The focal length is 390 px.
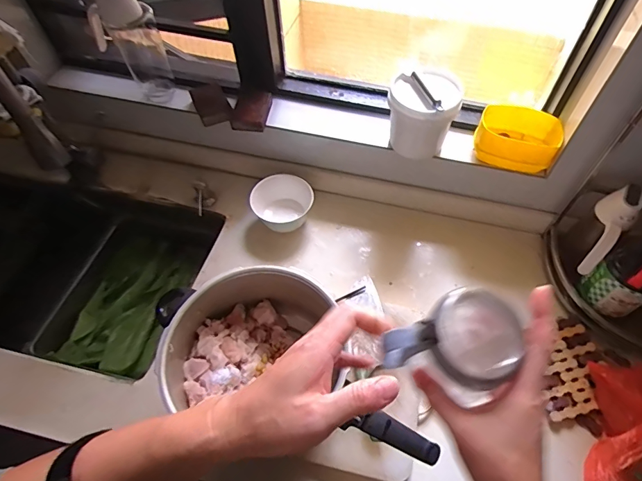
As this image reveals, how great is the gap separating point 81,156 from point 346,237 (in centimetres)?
56.7

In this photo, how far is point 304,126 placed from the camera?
941 millimetres

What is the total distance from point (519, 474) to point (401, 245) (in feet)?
2.014

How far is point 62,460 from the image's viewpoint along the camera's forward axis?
1.037 ft

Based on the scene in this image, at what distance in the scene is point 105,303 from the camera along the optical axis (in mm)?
882

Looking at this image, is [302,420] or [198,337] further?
[198,337]

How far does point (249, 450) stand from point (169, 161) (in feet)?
2.521

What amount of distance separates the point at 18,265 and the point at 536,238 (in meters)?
1.083

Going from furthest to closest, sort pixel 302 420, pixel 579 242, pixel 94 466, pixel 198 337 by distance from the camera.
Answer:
1. pixel 579 242
2. pixel 198 337
3. pixel 94 466
4. pixel 302 420

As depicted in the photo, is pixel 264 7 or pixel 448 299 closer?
pixel 448 299

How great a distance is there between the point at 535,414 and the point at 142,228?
0.872 metres

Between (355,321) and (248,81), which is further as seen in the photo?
(248,81)

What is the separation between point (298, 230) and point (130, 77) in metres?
0.474

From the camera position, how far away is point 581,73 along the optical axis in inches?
25.02

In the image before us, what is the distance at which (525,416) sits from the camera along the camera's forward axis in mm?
283

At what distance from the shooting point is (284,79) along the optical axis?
2.857 feet

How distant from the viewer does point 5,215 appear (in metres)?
0.870

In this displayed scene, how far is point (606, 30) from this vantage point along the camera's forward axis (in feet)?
1.883

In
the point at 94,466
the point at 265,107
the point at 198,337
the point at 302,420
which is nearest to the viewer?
the point at 302,420

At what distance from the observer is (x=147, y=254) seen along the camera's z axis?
94.1 centimetres

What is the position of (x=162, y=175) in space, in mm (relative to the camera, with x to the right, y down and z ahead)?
(-355, -148, 924)

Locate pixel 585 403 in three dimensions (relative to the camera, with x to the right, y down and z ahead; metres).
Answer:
(0.431, 0.266, 0.605)

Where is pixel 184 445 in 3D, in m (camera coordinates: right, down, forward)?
(-0.094, 0.143, 0.285)
